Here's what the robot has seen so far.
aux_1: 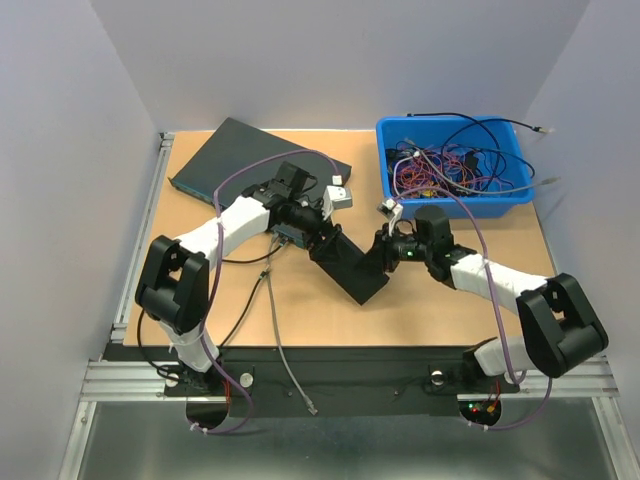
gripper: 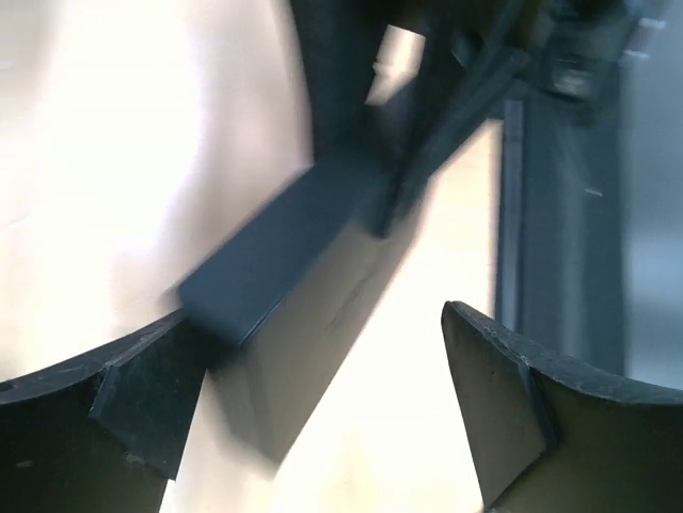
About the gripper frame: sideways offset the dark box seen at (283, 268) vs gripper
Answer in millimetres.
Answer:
12 millimeters left
